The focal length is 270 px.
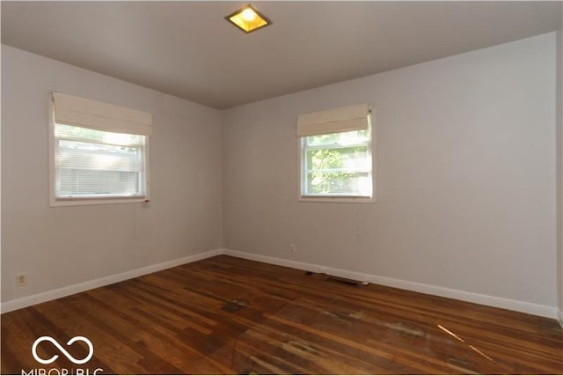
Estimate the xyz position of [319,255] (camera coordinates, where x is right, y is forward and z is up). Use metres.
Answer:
(0.54, 3.84, -0.95)

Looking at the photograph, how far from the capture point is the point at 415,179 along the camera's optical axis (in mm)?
3145

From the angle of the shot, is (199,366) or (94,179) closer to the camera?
(199,366)

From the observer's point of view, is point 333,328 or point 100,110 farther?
point 100,110

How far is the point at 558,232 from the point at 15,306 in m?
5.14

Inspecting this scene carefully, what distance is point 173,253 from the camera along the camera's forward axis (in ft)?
13.7

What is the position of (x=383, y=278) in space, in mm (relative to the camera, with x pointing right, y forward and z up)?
(1247, 3357, -1112)

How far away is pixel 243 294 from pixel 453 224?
242cm

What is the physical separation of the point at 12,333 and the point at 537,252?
4.62 metres

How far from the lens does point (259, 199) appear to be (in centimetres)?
445

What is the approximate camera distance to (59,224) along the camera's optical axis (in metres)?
3.01

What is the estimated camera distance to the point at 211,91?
3.95 metres

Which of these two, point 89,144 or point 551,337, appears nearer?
point 551,337

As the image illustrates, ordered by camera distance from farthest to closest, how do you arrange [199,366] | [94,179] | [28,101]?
[94,179]
[28,101]
[199,366]

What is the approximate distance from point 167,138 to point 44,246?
198 centimetres

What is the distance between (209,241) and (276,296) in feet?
6.95

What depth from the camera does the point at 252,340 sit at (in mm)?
2141

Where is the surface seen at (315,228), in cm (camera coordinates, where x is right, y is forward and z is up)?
(48, 388, -57)

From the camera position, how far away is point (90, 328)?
7.63 ft

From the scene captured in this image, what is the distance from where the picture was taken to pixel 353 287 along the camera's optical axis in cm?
327

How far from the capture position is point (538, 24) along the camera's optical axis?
236 cm

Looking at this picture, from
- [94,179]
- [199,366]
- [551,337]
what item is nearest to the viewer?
[199,366]

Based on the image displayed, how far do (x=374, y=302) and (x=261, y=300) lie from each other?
1.18 metres
